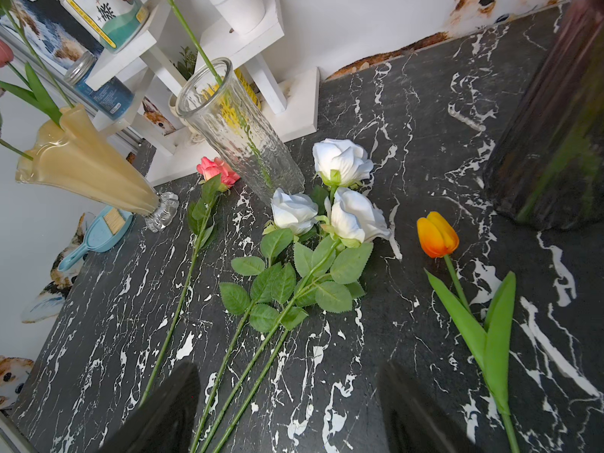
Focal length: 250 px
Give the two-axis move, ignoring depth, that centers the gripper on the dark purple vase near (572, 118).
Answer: 18.0 centimeters right, then 7.5 centimeters up
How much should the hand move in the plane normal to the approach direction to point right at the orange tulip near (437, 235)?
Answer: 14.8 centimeters right, then 3.2 centimeters down
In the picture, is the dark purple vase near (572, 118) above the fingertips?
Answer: yes
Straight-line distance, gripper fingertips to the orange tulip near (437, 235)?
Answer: 22.4 centimeters
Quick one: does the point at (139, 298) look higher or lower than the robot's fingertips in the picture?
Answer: higher
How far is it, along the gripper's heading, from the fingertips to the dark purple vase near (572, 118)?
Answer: 11.3 centimeters
